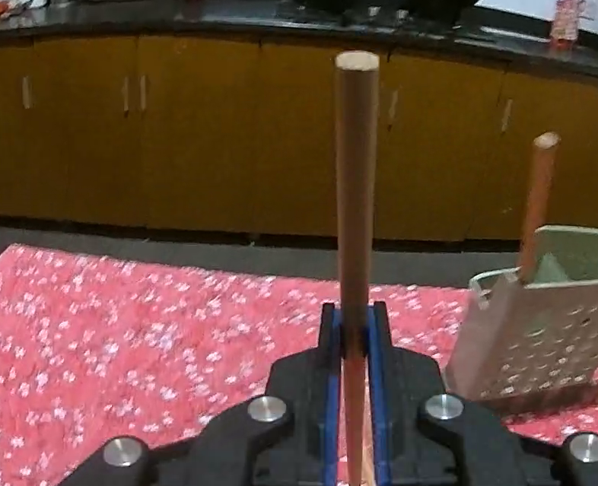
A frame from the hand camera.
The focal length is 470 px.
The depth at the red floral cloth at pixel x=90, y=354 is 0.4 m.
The pale green perforated utensil holder at pixel x=546, y=316 and the reddish chopstick at pixel x=539, y=202 sit about 0.1 m from each other.
The distance from the camera to the kitchen counter at pixel x=204, y=20 is 1.2 m.
The distance from the red floral cloth at pixel x=90, y=354 to the surface at x=93, y=125 is 1.2 m.
The actual distance between the kitchen counter at pixel x=204, y=20 and the surface at x=553, y=193 is close to 1.3 m.
In this image, the depth of the reddish chopstick at pixel x=539, y=202 is roughly 0.2 m.
